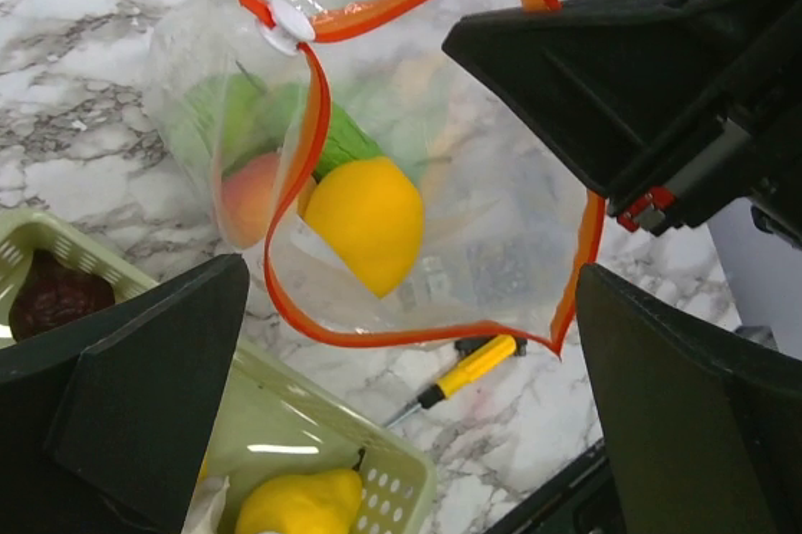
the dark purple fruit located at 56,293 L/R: Left.
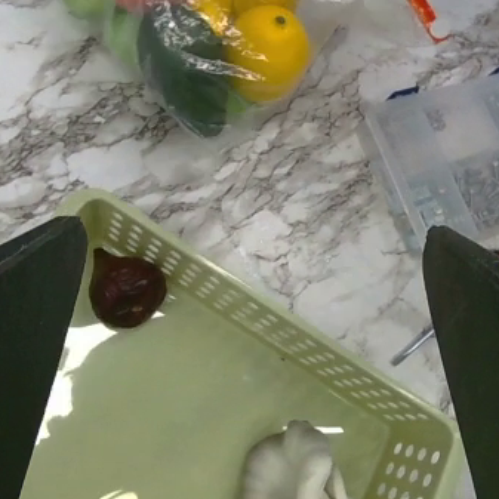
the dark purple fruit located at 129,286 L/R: Left.
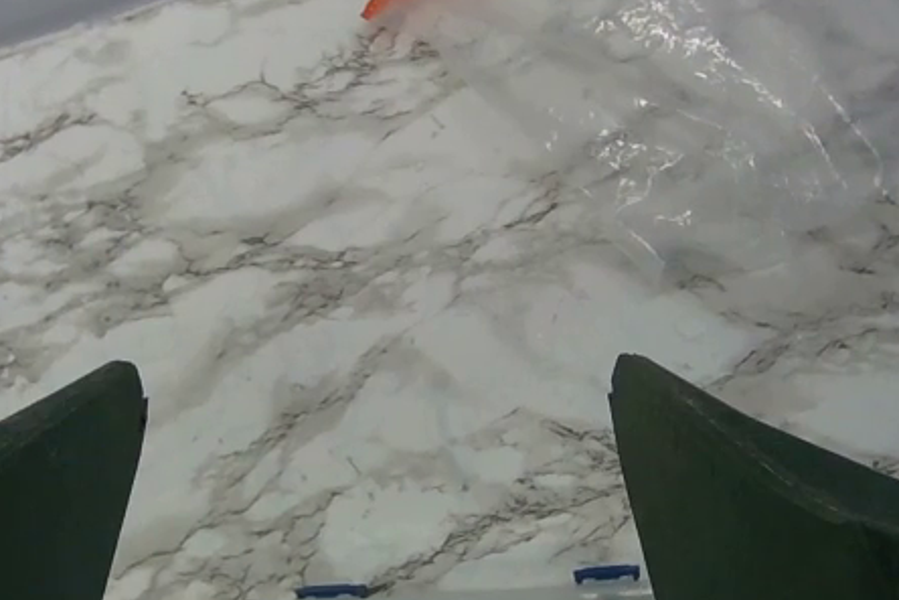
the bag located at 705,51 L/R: Right.
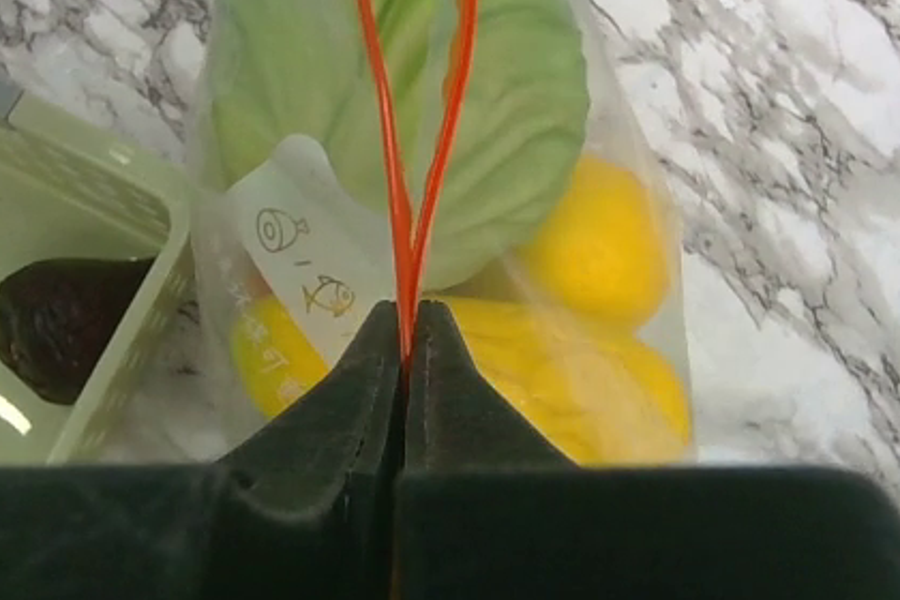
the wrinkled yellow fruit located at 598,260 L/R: Right.
